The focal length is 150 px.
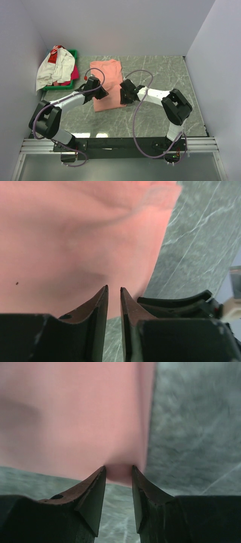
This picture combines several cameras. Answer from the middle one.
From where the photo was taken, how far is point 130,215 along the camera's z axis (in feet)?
0.65

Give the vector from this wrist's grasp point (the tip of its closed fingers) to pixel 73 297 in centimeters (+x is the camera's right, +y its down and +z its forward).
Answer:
(-5.4, 1.4, 3.7)

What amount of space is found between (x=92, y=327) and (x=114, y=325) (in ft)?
0.73

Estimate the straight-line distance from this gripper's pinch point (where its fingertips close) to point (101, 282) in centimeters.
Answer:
5.9

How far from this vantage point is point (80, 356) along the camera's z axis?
60 millimetres

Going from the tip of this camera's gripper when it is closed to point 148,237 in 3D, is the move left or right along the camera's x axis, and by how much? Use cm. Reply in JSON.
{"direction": "right", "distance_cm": 5.0}

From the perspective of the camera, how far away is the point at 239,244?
0.57m

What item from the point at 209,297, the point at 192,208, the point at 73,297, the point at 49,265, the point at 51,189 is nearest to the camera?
the point at 51,189

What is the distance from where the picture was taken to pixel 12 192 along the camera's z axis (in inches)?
4.90

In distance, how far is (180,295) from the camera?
40.4 centimetres

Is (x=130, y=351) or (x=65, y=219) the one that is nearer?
(x=130, y=351)

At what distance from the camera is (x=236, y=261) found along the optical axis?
0.61m

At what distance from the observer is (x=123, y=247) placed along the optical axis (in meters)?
0.21

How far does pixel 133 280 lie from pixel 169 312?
0.246 ft

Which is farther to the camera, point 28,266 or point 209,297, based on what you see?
point 209,297

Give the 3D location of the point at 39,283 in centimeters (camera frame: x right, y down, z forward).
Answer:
(-8.8, 1.2, 16.0)

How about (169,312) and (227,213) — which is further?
(227,213)

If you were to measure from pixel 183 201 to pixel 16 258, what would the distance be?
0.921ft

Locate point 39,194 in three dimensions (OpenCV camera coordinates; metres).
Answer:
(-0.075, -0.073, 0.136)

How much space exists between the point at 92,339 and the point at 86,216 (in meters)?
0.14

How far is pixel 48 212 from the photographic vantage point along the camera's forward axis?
0.476 ft

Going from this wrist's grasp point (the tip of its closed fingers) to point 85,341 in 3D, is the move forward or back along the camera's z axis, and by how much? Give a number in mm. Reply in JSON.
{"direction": "back", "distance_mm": 94}

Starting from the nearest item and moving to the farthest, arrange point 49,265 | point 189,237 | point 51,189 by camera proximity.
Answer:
point 51,189 → point 49,265 → point 189,237

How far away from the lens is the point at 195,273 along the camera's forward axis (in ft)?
1.35

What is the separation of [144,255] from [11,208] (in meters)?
0.18

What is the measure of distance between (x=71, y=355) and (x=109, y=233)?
0.15m

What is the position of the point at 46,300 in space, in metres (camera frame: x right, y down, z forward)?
(-0.085, 0.032, 0.169)
